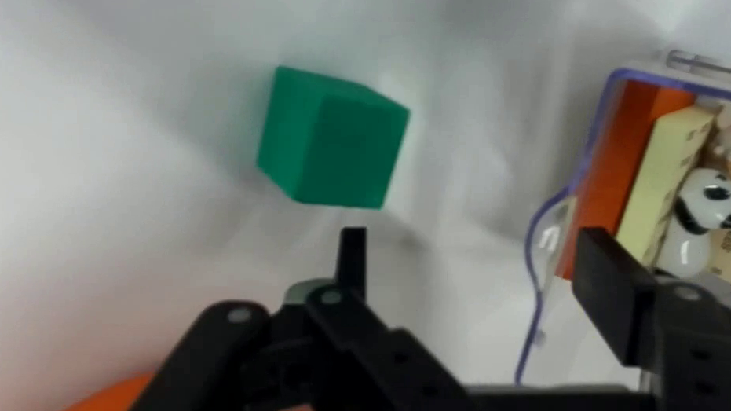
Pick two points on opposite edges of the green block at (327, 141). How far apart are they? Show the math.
Actual size ~ 3.9 cm
Edges: (263, 127), (397, 158)
Size in the image = sqrt((397 - 263)**2 + (158 - 127)**2) = 138 px
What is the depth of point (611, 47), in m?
0.225
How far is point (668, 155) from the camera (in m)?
0.203
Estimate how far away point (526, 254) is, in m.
0.251
